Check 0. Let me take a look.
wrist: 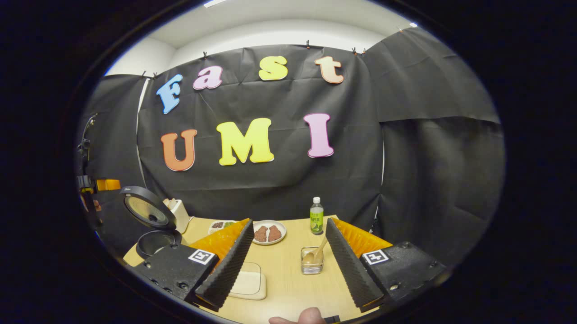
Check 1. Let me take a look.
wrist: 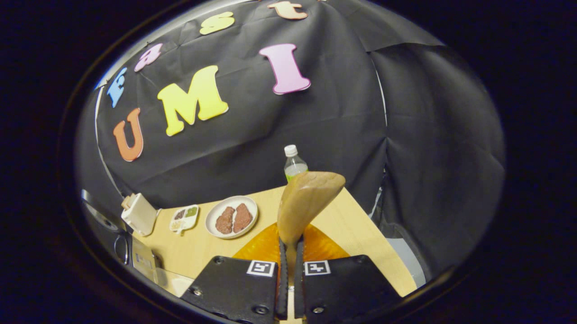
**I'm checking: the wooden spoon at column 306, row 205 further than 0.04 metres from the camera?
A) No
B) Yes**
B) Yes

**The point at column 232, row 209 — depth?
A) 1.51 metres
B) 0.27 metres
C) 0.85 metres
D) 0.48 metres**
D) 0.48 metres

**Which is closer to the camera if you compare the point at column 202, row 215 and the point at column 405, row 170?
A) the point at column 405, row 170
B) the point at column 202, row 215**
B) the point at column 202, row 215

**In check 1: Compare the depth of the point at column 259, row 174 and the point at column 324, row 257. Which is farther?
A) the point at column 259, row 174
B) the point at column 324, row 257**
A) the point at column 259, row 174

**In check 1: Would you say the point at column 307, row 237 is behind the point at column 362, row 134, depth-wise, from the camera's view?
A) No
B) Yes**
A) No

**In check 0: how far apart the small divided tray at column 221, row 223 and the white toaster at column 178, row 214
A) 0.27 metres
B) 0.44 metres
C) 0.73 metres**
A) 0.27 metres

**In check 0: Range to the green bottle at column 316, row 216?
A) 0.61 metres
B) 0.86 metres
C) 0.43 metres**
A) 0.61 metres

